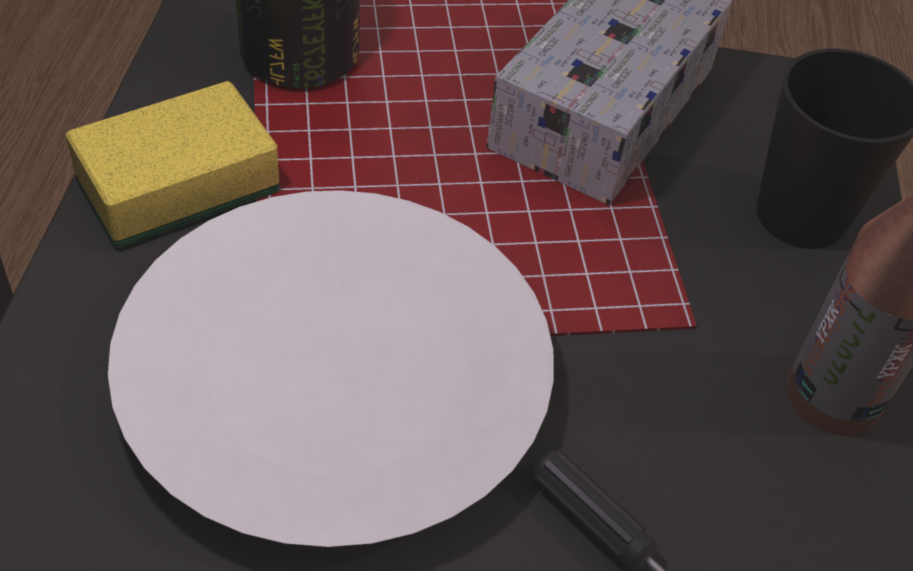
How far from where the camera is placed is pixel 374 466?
0.621 m

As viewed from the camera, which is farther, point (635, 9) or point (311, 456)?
point (635, 9)

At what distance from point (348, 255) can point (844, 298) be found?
290 millimetres

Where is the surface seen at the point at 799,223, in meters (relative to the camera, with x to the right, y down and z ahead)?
(0.220, -0.040, 0.742)

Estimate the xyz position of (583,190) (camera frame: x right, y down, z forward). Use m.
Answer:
(0.085, -0.063, 0.771)

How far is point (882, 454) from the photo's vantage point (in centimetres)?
65.9

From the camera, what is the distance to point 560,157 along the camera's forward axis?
763 mm

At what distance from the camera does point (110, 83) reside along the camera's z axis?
1.736 meters

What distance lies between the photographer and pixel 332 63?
0.808 m

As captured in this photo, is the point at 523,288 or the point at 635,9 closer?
the point at 523,288

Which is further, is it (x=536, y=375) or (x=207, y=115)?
(x=207, y=115)

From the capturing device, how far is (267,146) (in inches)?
28.42

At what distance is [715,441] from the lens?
0.656 m

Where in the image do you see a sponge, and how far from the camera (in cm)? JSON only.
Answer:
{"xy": [173, 163], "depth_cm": 70.6}

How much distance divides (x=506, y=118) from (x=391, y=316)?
167 millimetres

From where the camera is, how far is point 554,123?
747mm

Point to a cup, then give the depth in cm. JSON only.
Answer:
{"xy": [824, 160], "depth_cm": 69.2}

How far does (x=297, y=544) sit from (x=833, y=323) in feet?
1.002

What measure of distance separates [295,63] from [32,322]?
25.3 cm
